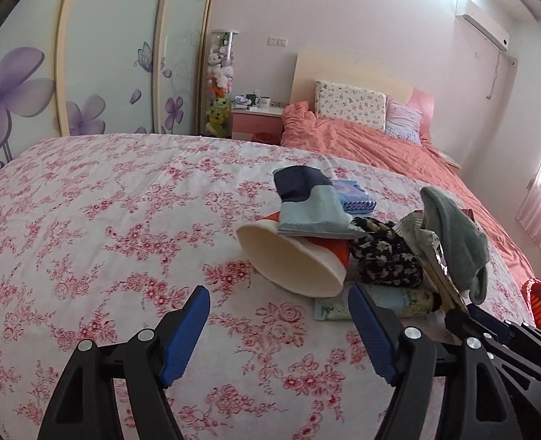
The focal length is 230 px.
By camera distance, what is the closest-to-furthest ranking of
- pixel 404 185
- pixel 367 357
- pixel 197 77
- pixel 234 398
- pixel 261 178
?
pixel 234 398 → pixel 367 357 → pixel 261 178 → pixel 404 185 → pixel 197 77

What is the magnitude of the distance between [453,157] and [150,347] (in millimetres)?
3305

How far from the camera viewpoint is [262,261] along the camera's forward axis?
18.1cm

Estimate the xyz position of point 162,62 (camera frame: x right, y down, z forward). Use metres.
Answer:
(-0.725, -1.048, 1.153)

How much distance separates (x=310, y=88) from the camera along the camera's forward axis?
6.047 feet

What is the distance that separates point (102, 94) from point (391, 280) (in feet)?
4.176

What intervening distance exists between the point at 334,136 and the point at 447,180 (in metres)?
0.903

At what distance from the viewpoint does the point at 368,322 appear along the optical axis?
0.278 feet

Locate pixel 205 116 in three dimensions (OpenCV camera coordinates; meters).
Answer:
(-0.656, -1.038, 2.103)

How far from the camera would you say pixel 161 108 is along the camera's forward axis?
1.364 metres

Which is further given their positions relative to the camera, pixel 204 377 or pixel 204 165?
pixel 204 165

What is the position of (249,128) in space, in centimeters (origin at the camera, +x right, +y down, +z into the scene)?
(-17.8, -77.1, 184.9)

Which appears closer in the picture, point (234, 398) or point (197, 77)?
point (234, 398)

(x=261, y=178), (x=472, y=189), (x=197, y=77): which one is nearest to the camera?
(x=261, y=178)

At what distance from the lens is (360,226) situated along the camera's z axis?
6.77 inches

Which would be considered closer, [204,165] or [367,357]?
[367,357]

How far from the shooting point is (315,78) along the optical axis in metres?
1.797

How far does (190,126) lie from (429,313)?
2.298m

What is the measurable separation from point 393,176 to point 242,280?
36.5 centimetres

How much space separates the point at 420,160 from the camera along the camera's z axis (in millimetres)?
1468

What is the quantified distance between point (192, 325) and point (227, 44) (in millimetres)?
2191

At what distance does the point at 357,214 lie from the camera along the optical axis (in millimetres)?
276

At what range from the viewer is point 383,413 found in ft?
0.323
